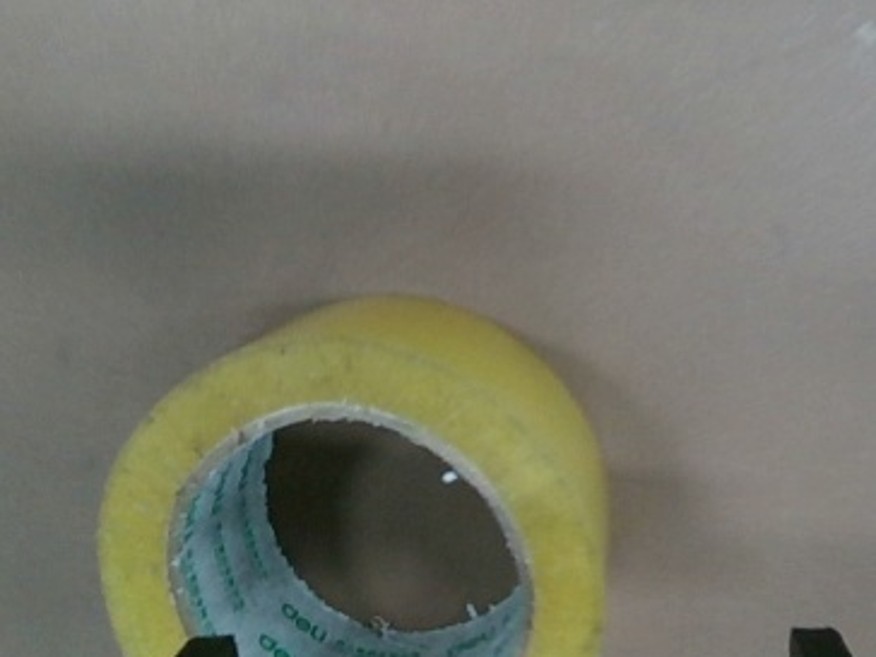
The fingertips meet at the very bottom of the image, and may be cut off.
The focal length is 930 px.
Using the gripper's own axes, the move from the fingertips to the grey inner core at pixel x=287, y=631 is 0.059 m left, 0.024 m down and 0.057 m forward.
